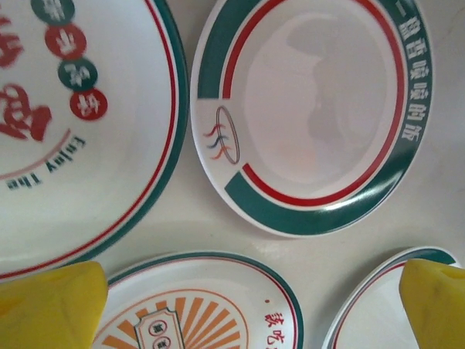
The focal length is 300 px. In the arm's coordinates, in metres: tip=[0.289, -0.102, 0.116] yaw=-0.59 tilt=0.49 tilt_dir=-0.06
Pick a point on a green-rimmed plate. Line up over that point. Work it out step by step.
Green-rimmed plate: at (201, 299)
Where the gripper would land: (183, 192)
Error right in the picture ~ 0.007 m
Error up in the picture ~ -0.071 m
Picture right, in the arm's axes = (cos(yaw), sin(yaw)) = (cos(-0.59), sin(-0.59)) = (0.831, -0.556)
Picture up, in the arm's axes = (-sin(yaw), cos(yaw)) = (0.556, 0.831)
Move = error right * picture right + error up * picture up = 0.007 * (0.831, -0.556) + (-0.071) * (0.556, 0.831) = (-0.034, -0.063) m
New position = tip + move = (0.289, -0.102) + (-0.034, -0.063) = (0.255, -0.165) m
Length of the move = sqrt((-0.034)**2 + (-0.063)**2) = 0.072 m
Already lined up (within 0.02 m)? 0.072 >= 0.02, so no
